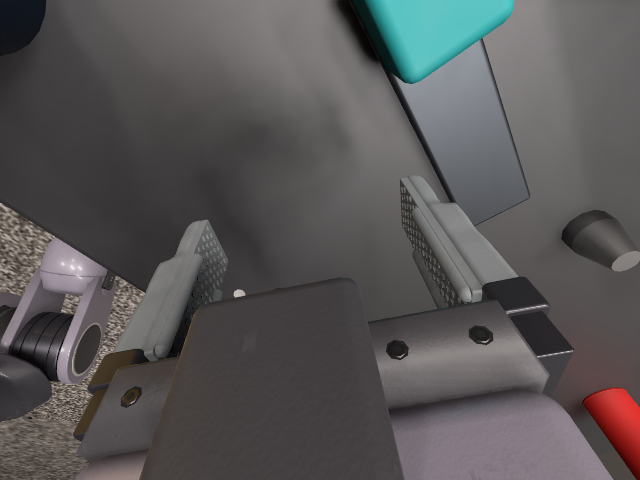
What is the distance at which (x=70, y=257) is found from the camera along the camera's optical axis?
573 mm

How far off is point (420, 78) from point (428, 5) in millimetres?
31

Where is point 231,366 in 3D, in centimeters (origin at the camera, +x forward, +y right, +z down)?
(4.6, -1.3, 1.9)

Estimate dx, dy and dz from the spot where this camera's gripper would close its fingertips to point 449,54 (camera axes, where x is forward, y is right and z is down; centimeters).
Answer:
(-0.3, 7.1, -8.4)

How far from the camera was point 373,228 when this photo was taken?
0.965ft

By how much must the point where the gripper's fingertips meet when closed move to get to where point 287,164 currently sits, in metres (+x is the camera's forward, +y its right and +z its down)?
(0.093, -0.020, -0.052)

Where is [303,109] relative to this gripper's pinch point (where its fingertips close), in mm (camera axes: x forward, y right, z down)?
(68, -6, -86)

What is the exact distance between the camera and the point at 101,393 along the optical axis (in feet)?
0.278

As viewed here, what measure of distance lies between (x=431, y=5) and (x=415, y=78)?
0.031 metres

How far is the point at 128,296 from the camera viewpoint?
150.7cm

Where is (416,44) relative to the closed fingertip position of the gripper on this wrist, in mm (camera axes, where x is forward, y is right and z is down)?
(-7, 53, -87)

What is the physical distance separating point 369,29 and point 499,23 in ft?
0.213

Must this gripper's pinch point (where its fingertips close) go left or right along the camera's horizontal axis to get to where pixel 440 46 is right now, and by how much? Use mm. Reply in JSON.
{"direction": "right", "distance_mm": 66}

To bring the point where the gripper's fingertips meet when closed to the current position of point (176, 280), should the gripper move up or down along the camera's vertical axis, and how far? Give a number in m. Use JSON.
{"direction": "down", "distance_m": 0.025}

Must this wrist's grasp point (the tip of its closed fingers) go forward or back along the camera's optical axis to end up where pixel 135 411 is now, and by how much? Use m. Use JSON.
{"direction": "back", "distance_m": 0.091}

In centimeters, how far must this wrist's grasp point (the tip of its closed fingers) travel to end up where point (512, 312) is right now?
10.1

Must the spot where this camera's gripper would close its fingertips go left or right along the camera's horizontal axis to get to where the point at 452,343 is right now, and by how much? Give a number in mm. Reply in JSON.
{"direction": "right", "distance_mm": 34}

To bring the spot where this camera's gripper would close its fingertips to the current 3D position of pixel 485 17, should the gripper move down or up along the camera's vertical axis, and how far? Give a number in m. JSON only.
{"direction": "up", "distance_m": 0.096}

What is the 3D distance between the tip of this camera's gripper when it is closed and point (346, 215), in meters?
0.130

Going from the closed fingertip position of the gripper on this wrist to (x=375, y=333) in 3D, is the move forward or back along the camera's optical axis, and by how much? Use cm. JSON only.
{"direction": "back", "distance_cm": 8.7}
